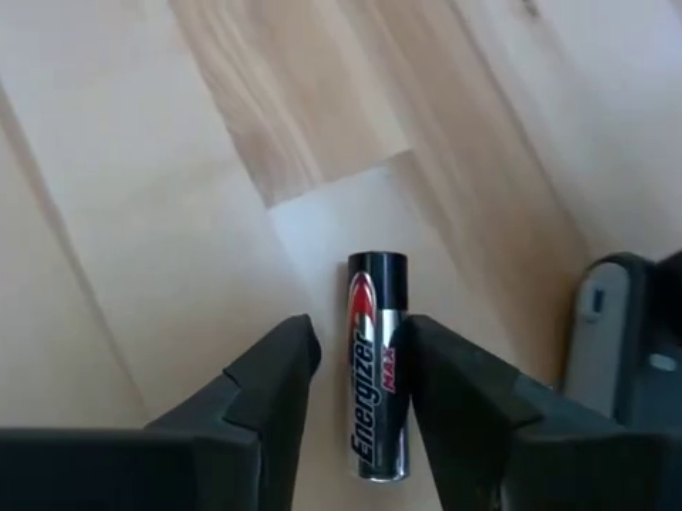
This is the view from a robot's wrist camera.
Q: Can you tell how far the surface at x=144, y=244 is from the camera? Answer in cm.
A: 10.4
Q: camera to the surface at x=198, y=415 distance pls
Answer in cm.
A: 6.0
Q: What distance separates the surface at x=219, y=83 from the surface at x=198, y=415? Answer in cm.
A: 8.7
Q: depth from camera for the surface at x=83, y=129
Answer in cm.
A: 10.5
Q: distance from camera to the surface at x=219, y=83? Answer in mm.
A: 116
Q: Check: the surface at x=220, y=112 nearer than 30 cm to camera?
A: yep
